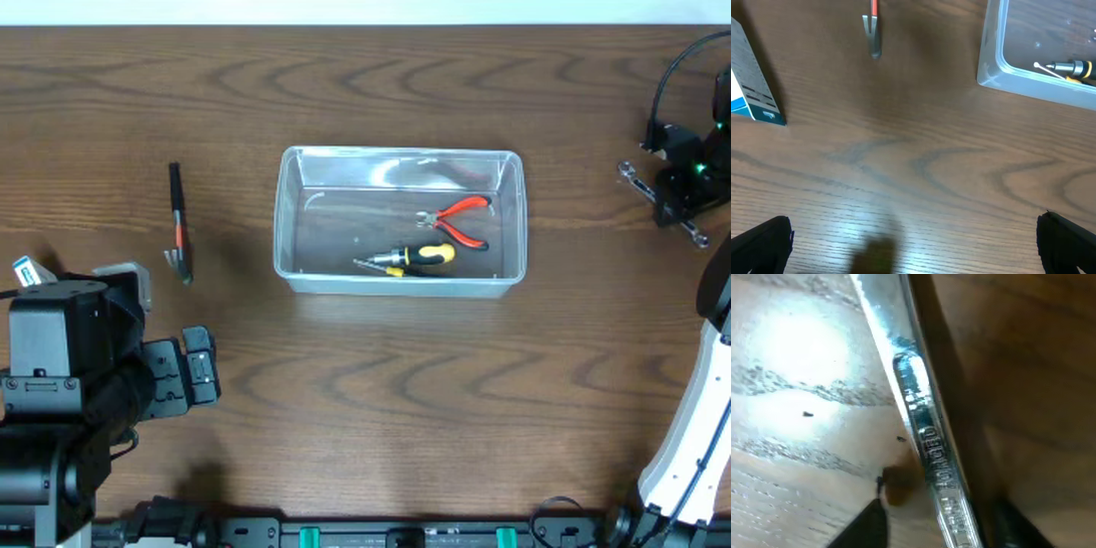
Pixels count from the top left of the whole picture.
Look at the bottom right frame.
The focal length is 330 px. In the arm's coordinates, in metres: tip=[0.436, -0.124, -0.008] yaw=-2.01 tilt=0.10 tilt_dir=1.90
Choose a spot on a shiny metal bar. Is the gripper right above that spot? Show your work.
Shiny metal bar: pixel (920, 426)
Spot straight below the gripper: (937, 524)
Error right in the picture ≈ -0.004 m
Error up in the picture ≈ 0.036 m
Picture right, in the arm's axes = (cos(yaw), sin(yaw)) = (cos(-2.01), sin(-2.01)) = (-0.425, -0.905)
Picture up, in the arm's axes = (-sin(yaw), cos(yaw)) = (0.905, -0.425)
Move = error right * picture right + error up * picture up = -0.004 * (-0.425, -0.905) + 0.036 * (0.905, -0.425) = (0.034, -0.012) m
Target = tip + move = (0.436, -0.124) + (0.034, -0.012) = (0.470, -0.136) m
Distance to move = sqrt(0.034^2 + (-0.012)^2) = 0.036 m
Lined up (within 0.02 m)? 0.036 >= 0.02, so no
